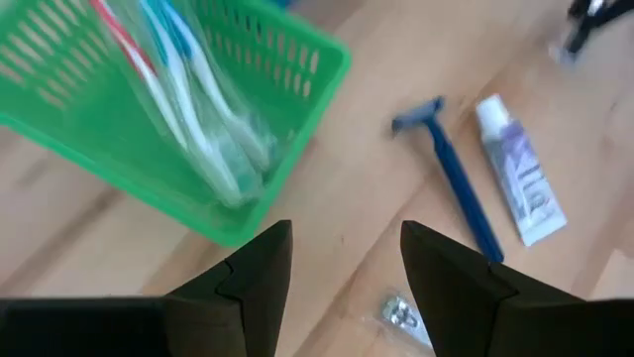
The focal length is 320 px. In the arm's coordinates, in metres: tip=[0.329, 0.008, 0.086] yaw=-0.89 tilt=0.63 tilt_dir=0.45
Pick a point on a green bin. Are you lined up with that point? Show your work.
Green bin: at (71, 107)
Spot straight below the gripper: (312, 251)
Error right in the image ≈ -0.145 m
Error up in the image ≈ 0.081 m
Image right, in the arm's axes = (cos(yaw), sin(yaw)) = (cos(-0.89), sin(-0.89)) = (0.629, -0.777)
Image up, in the arm's axes = (-sin(yaw), cos(yaw)) = (0.777, 0.629)
Move = error right * image right + error up * image up = -0.145 * (0.629, -0.777) + 0.081 * (0.777, 0.629) = (-0.028, 0.164) m
New position = tip + move = (0.329, 0.008) + (-0.028, 0.164) = (0.301, 0.172) m
Length of the move = sqrt((-0.028)^2 + 0.164^2) = 0.166 m
Lined up (within 0.02 m)? 0.166 >= 0.02, so no
